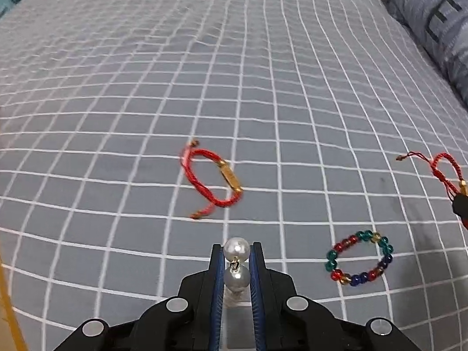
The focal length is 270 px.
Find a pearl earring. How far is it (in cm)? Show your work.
Pixel: (236, 250)
Opposite edges: (236, 237), (236, 293)
Size in the image = 293 − 237 = 56 px
Actual size ≈ 2.8 cm
Distance = focal length × actual size / size in the image = 270 × 2.8 / 56 = 13.5 cm
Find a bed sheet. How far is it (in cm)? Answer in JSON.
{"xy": [290, 73], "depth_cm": 42.7}
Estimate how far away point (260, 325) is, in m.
0.071
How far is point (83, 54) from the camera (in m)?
0.427
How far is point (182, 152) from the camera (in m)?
0.287
